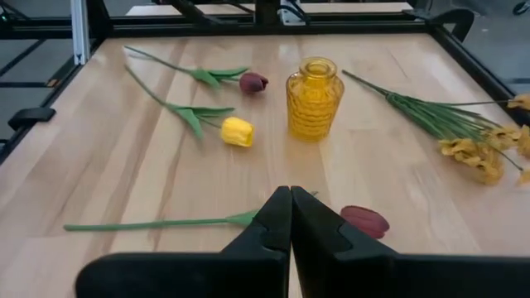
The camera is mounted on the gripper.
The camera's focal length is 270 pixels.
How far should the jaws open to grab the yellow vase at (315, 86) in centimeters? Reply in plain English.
roughly 6.4 cm
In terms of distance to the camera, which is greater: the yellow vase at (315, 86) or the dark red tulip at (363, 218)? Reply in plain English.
The yellow vase is further away.
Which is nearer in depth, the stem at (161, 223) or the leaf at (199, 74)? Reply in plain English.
The stem, by the look of it.
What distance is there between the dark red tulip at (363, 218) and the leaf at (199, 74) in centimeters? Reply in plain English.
~35.5 cm
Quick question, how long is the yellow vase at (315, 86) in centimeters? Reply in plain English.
Roughly 10.7 cm.
